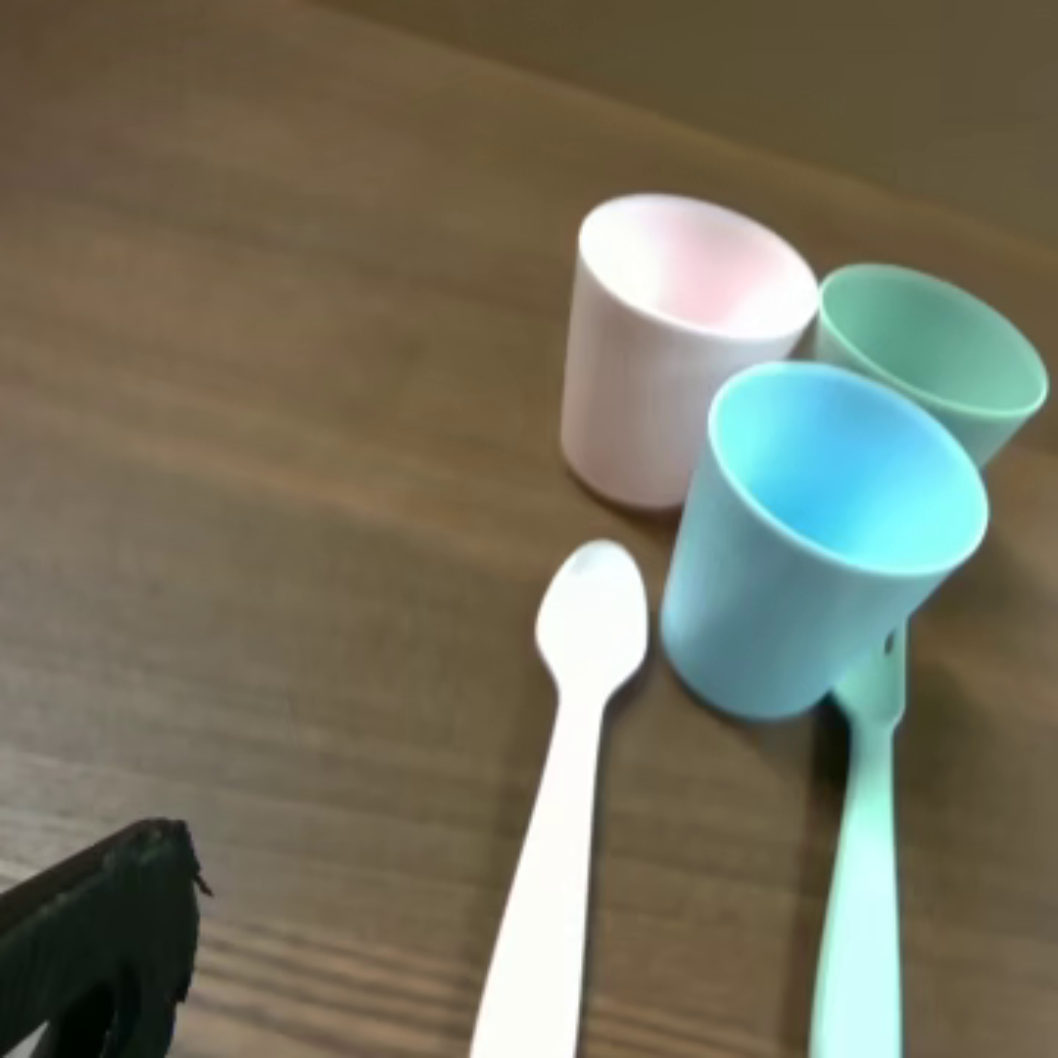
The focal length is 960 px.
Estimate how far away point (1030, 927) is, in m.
0.26
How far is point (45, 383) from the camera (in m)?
0.29
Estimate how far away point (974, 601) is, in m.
0.35
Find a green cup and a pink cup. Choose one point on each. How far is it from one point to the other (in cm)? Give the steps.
Green cup: pixel (909, 333), depth ≈ 32.8 cm
Pink cup: pixel (695, 283), depth ≈ 32.5 cm
Gap in the image plane ≈ 7.6 cm
Depth gap = 32.8 - 32.5 = 0.3 cm
Distance = √(gap in the image plane² + depth gap²) = √(7.6² + 0.3²) = 7.6 cm
